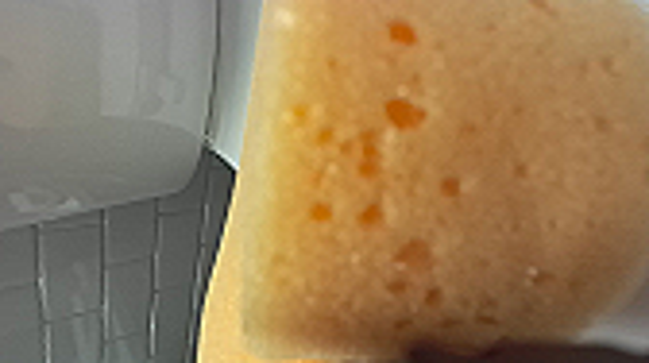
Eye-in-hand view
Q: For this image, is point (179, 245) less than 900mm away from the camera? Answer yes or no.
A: yes
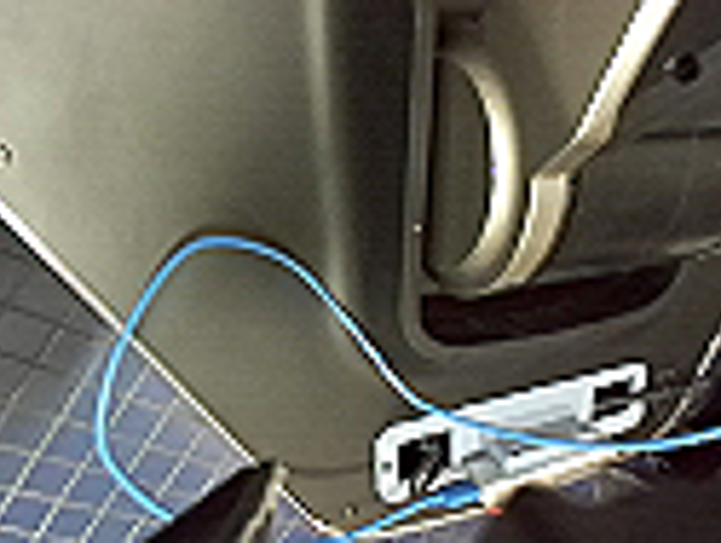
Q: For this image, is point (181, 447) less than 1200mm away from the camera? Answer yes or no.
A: yes
